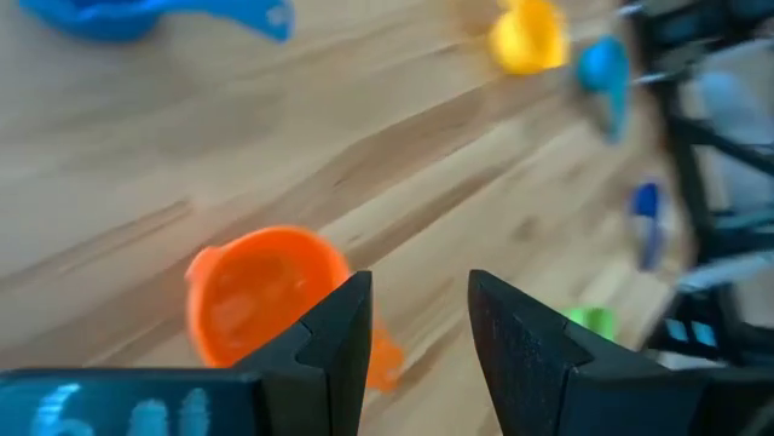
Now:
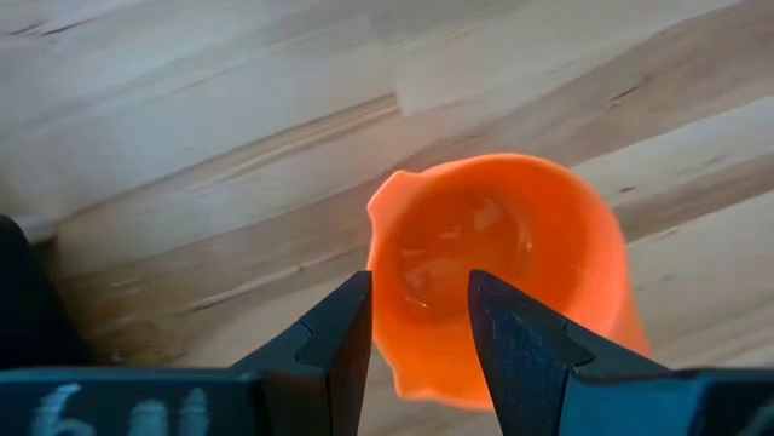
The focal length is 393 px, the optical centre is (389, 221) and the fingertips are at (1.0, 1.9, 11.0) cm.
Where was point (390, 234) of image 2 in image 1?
[205, 294]
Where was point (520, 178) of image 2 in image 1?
[284, 242]
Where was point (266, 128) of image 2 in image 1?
[83, 235]
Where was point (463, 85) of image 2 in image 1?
[237, 187]
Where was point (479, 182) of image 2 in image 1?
[260, 248]
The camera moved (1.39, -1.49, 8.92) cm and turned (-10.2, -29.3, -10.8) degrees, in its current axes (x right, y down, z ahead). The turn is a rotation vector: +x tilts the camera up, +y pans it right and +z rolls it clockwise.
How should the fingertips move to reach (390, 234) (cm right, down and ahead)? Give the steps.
Same point in image 1: (205, 294)
Lens distortion: small
With the camera's turn undone = (205, 294) rotated by (10.2, 29.3, 10.8) degrees = (415, 205)
Shift in y = 205 - 234 = -29 px
Pixels from centre = 205 - 221 = -16 px
Depth = (focal length * move down - pixels from centre * move ahead) / shift = (393 * (-1.49) - (-16) * 8.92) / (-29) = (-585.57 - (-142.72)) / (-29) = -442.85 / (-29) = 15.3 cm
Right of the camera = (x - centre x) * depth / focal length = (390 - 389) * 15.3 / 393 = 0.0 cm
Down from the camera = (y - centre y) * depth / focal length = (234 - 221) * 15.3 / 393 = 0.5 cm
Offset = (right, down, depth) - fingertips = (0.0, 0.5, 15.3) - (1.0, 1.9, 11.0) = (-1.0, -1.4, 4.3) cm
If I closed now, would that point be between the fingertips? no
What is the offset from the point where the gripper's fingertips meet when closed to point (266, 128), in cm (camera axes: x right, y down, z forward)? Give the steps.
Same point in image 1: (83, 235)
Lens distortion: small
With the camera's turn undone = (83, 235) rotated by (10.2, 29.3, 10.8) degrees = (334, 138)
Shift in x = 334 - 266 = 68 px
Pixels from centre = 334 - 389 = -55 px
Depth = (focal length * move right - pixels from centre * move ahead) / shift = (393 * 1.39 - (-55) * 8.92) / 68 = (546.27 - (-490.6)) / 68 = 1036.87 / 68 = 15.2 cm
Right of the camera = (x - centre x) * depth / focal length = (266 - 389) * 15.2 / 393 = -4.8 cm
Down from the camera = (y - centre y) * depth / focal length = (128 - 221) * 15.2 / 393 = -3.6 cm
Offset = (right, down, depth) - fingertips = (-4.8, -3.6, 15.2) - (1.0, 1.9, 11.0) = (-5.8, -5.5, 4.2) cm
If I closed now, would that point be between the fingertips? no
